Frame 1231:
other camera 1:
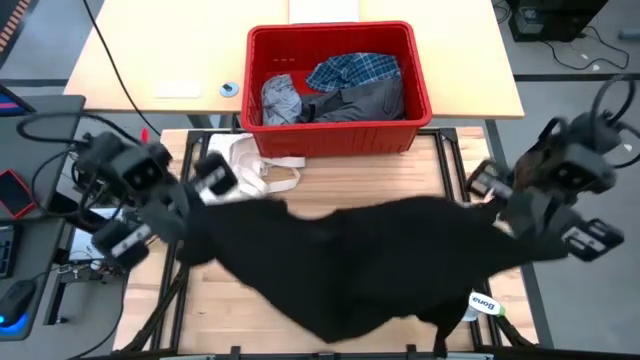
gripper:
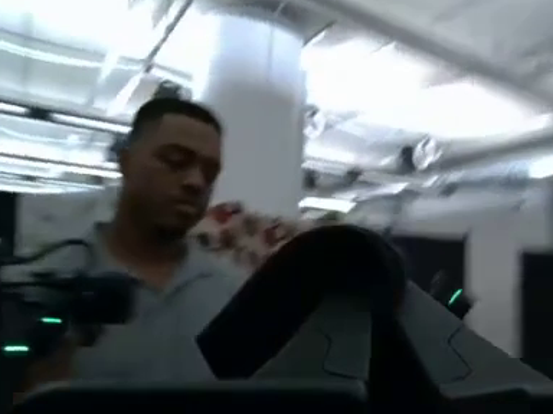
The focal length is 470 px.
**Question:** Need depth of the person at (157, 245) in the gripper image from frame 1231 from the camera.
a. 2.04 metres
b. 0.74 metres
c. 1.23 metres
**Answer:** b

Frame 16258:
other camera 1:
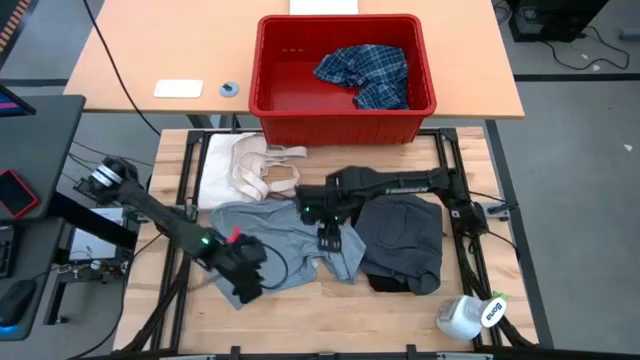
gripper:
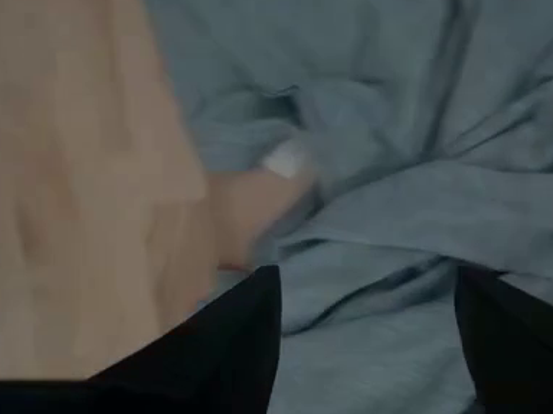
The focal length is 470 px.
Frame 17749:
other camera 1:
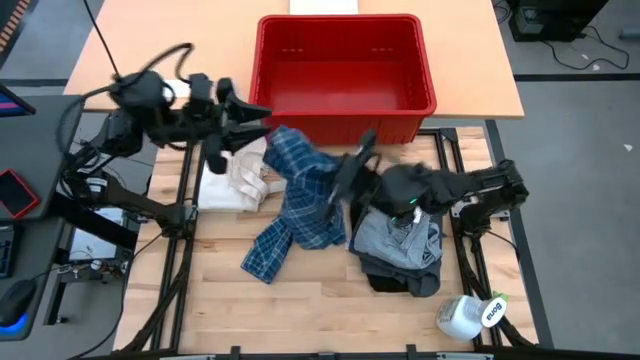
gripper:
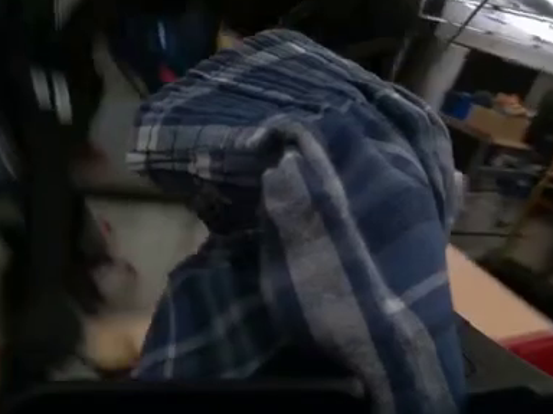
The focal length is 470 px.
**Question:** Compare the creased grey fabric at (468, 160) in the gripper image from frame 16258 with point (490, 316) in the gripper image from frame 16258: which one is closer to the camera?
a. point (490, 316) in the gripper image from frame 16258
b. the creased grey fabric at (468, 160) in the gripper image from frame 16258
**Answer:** a

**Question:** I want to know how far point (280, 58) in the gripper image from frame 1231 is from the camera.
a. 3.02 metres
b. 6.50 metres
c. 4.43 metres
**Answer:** a

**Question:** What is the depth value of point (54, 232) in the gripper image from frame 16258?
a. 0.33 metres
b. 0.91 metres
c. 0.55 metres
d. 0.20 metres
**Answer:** a

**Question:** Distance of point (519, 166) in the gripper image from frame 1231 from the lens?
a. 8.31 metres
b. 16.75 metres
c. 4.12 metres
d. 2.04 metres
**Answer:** c

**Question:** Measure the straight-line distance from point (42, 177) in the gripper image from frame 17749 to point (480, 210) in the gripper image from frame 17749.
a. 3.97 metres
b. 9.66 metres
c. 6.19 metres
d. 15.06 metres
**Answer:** a

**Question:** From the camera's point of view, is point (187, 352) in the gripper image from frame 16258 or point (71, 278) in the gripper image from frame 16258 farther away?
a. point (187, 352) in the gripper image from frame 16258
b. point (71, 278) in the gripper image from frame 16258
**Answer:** b

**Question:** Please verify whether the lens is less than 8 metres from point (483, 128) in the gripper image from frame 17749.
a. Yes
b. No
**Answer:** a

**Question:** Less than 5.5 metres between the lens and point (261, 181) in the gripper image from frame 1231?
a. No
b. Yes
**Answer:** b

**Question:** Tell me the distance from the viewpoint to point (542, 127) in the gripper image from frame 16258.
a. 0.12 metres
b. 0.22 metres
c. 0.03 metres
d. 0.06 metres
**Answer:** b

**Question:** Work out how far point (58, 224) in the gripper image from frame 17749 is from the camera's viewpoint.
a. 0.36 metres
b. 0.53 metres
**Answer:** b

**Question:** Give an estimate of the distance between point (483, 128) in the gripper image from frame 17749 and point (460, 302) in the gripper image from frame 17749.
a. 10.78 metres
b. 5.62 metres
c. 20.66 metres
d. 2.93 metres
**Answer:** d

